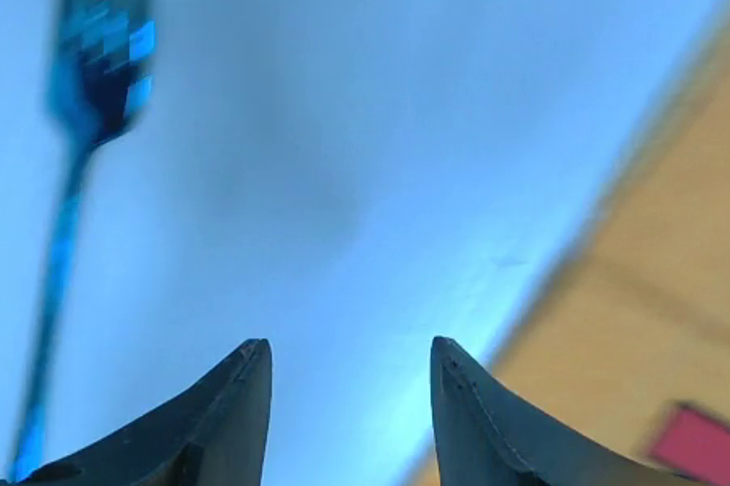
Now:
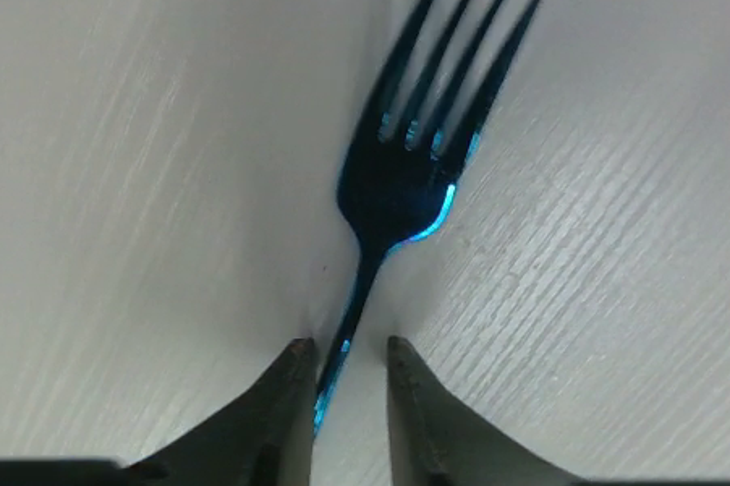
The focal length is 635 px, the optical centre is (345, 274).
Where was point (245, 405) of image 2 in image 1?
on the gripper
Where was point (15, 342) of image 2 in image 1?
out of view
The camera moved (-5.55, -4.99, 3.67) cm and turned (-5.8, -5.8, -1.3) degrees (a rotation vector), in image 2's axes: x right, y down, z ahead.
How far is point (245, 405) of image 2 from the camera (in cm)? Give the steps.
Match in image 1: it moves with the camera, so can't triangulate
Estimated depth ≈ 10.1 cm
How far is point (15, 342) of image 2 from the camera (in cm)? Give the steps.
Match in image 1: out of view, so can't triangulate
Estimated depth ≈ 15.2 cm
